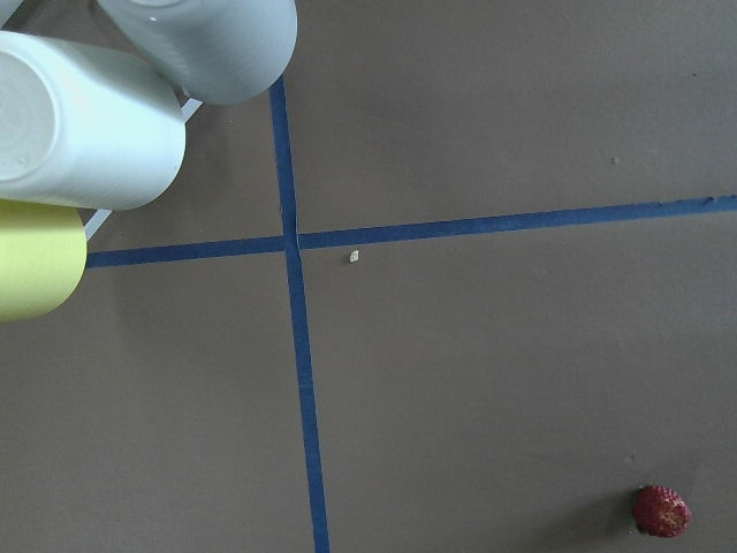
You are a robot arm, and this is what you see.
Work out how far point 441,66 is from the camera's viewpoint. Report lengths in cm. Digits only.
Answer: 33.0
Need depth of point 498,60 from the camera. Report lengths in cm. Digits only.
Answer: 32.9
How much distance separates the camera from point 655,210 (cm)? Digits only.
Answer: 33.4
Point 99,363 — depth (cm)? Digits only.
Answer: 34.6
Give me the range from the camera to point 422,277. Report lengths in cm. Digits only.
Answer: 33.9
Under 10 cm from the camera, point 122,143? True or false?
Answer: false
